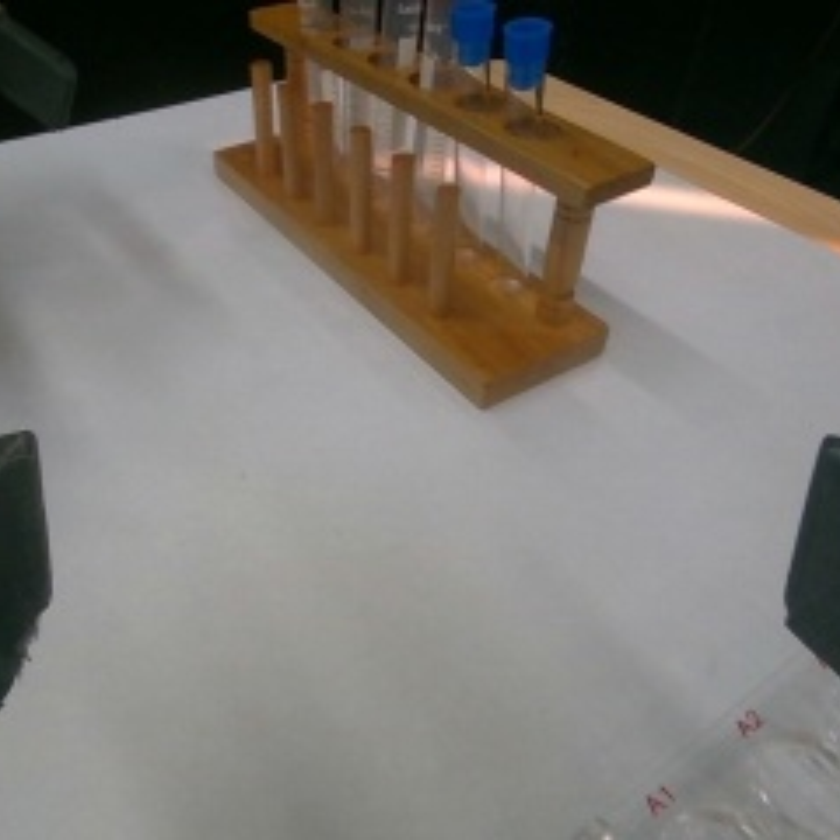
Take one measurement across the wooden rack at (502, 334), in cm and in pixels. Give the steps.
Physical size ~ 9.5 cm
Opposite edges: (372, 310), (464, 94)
Size in pixels = sqrt((464 - 372)**2 + (310 - 94)**2) = 235 px
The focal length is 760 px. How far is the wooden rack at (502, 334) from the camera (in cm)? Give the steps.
Distance from the camera = focal length * physical size / size in pixels = 760 * 9.5 / 235 = 30.7 cm
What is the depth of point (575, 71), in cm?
147.7
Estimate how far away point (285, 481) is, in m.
0.271
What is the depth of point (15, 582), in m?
0.078
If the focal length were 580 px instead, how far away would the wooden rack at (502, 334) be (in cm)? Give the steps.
Distance from the camera = focal length * physical size / size in pixels = 580 * 9.5 / 235 = 23.4 cm
